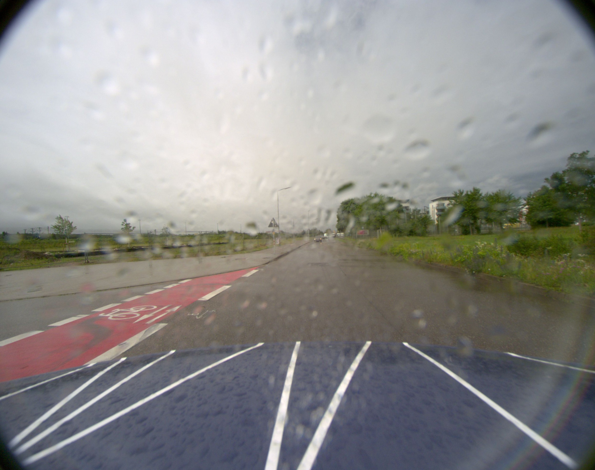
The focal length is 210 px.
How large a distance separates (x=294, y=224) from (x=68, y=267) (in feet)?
124

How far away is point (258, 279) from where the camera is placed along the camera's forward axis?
319 inches

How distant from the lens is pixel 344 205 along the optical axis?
71.9m

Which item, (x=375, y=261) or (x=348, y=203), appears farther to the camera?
(x=348, y=203)

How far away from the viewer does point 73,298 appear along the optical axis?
6320 millimetres

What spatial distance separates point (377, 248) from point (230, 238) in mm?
13398

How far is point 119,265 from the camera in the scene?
1341 cm

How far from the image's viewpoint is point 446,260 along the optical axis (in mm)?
8692

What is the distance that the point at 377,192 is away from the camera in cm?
4083

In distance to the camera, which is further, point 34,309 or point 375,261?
point 375,261

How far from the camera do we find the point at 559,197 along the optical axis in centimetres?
2433

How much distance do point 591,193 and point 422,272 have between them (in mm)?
28554

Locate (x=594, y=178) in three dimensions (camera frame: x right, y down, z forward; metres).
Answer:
(31.72, -6.31, 22.38)

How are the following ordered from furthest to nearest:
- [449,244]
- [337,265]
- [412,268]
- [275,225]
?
[449,244] > [275,225] > [412,268] > [337,265]

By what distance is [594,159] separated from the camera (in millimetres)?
22581

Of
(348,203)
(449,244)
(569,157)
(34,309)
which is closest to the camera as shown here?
(34,309)

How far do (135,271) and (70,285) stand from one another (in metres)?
2.75

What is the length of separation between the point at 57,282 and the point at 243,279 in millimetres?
8116

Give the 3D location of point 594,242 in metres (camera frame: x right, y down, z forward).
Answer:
(8.24, 0.15, 5.82)

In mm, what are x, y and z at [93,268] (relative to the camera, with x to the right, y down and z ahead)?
(-12205, 1849, 12438)

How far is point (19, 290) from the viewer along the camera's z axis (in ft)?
25.1

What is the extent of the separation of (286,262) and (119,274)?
326 inches

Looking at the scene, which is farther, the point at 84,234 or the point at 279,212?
the point at 279,212
